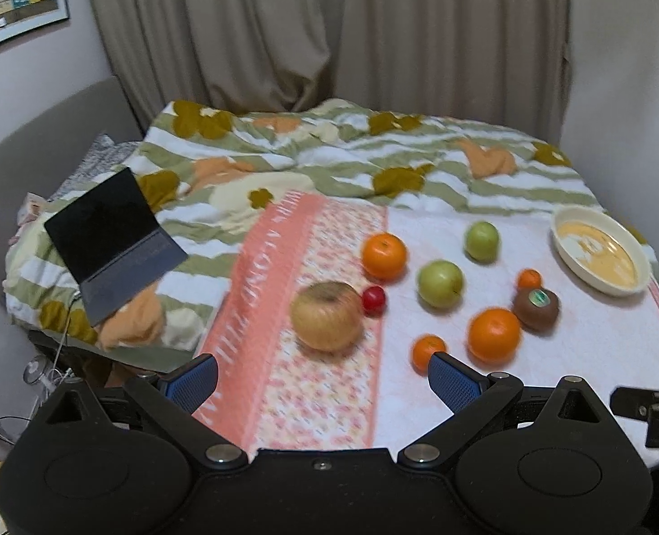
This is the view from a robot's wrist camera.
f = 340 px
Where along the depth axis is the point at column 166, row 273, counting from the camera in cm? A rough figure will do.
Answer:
73 centimeters
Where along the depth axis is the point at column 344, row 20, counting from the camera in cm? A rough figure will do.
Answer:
114 centimeters
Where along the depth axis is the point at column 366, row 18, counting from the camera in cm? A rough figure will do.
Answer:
114 centimeters
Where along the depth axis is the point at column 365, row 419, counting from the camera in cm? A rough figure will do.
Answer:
29 centimeters
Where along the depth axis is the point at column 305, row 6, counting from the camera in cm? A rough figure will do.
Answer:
105 centimeters
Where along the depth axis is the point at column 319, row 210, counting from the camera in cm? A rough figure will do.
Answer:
53 centimeters
